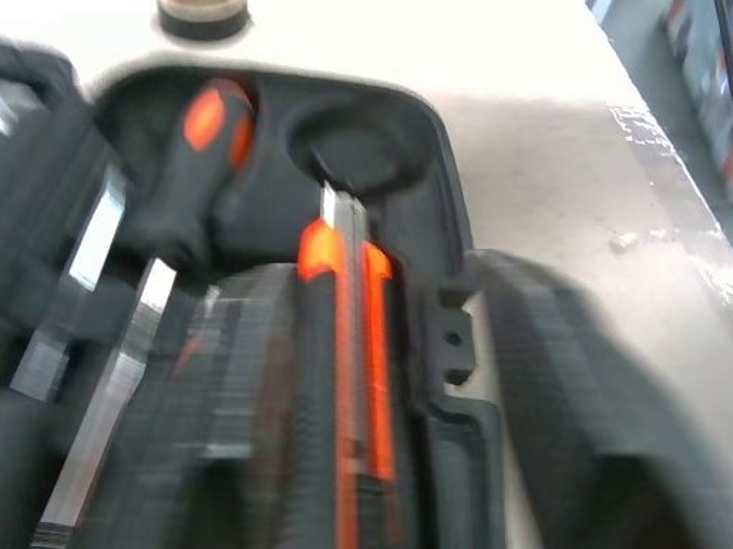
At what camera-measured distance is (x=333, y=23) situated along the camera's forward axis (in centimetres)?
31.1

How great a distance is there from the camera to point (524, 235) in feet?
0.74

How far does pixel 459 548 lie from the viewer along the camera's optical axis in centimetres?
13.0

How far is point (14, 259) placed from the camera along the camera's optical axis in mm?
155

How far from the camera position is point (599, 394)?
63 millimetres

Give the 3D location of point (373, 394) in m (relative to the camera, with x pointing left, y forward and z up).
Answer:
(-0.002, 0.150, -0.032)

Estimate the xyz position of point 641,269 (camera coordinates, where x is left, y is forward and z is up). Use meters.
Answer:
(-0.105, 0.223, 0.002)

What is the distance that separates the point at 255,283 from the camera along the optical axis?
8.0 cm

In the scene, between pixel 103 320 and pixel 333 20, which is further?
pixel 333 20

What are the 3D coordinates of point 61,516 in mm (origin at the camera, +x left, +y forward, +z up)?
(68, 123, -54)

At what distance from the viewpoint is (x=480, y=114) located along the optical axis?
0.27m

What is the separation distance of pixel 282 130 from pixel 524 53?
6.79 inches

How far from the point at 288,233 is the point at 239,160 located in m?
0.04

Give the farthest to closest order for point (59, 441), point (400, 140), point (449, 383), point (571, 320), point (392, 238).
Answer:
1. point (400, 140)
2. point (392, 238)
3. point (449, 383)
4. point (59, 441)
5. point (571, 320)

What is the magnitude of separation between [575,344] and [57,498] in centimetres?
11.9

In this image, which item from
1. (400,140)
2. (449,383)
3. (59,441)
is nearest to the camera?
(59,441)

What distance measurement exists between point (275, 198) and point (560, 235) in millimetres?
115

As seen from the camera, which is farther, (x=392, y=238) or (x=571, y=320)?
(x=392, y=238)

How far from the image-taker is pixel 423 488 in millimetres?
143

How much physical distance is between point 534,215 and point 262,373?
0.19 m

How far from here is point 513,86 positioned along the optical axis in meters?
0.29

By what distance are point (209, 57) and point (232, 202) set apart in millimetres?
126

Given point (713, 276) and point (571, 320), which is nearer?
point (571, 320)
